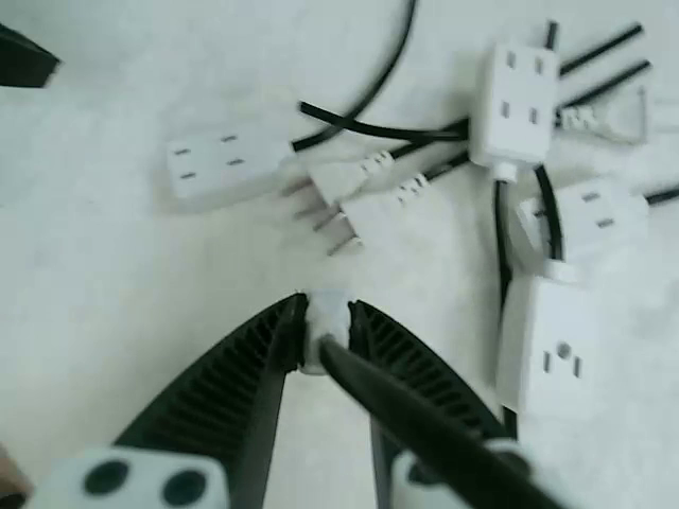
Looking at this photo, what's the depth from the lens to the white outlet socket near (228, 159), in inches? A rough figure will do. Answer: About 9 inches
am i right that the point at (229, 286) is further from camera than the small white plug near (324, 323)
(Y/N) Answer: Y
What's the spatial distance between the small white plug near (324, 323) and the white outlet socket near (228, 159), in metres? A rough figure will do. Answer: About 0.13 metres
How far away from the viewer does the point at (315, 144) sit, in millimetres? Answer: About 235 millimetres
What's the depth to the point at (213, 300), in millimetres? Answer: About 218 millimetres
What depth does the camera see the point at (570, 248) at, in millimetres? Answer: About 196 millimetres
